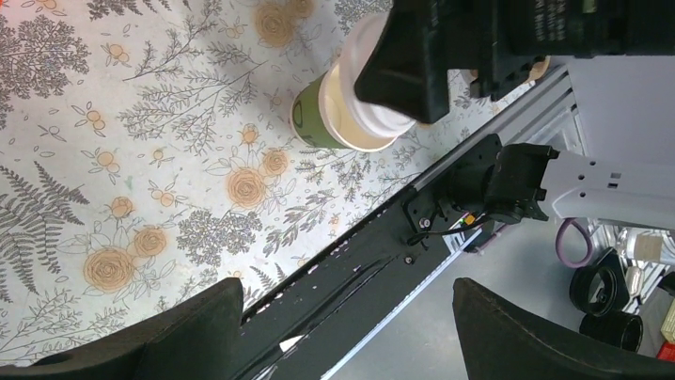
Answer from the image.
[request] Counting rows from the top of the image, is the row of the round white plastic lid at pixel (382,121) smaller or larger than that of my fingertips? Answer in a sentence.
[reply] The row number is smaller for the round white plastic lid at pixel (382,121).
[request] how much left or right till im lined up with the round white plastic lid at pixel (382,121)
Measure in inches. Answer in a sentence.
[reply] The lateral move that lines the hand up with the round white plastic lid at pixel (382,121) is 0.9 in to the right.
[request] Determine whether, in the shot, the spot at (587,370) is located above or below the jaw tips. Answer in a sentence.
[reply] In the shot, the spot at (587,370) is below the jaw tips.
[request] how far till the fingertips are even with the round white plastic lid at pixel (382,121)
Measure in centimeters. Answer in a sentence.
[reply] The round white plastic lid at pixel (382,121) lies ahead of the gripper tips, along the gripper axis, by 17.7 cm.
